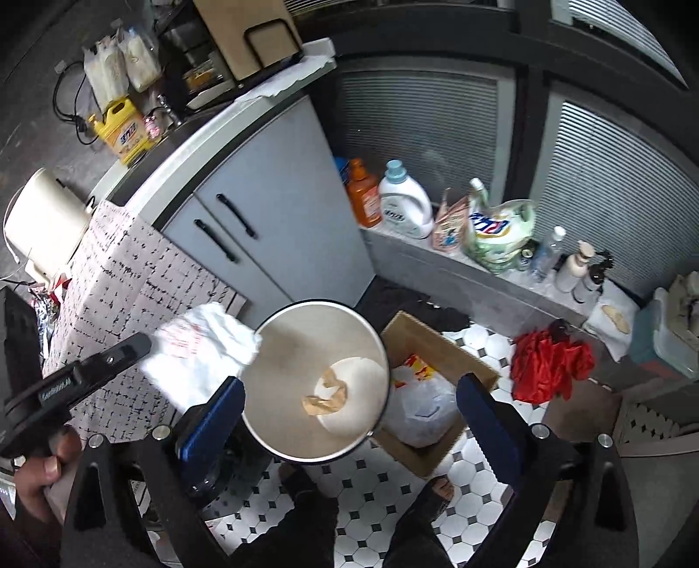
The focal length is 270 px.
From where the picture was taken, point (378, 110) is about 0.592m away.
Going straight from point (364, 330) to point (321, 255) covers 0.438m.
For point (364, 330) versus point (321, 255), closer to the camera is point (364, 330).
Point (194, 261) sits 0.421m from the camera.
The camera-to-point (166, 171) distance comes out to 0.337m.
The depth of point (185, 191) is 0.364m.
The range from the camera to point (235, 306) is 0.541m.
